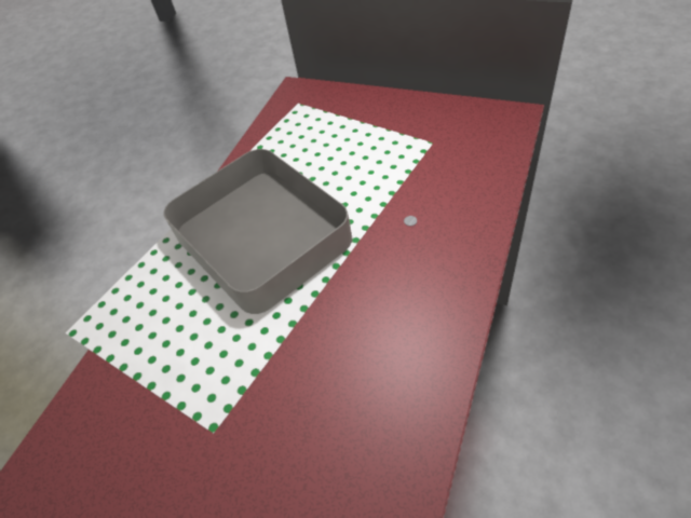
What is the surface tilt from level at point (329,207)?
89°
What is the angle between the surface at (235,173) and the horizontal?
90°
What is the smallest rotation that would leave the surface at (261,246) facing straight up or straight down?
0°
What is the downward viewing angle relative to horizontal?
51°
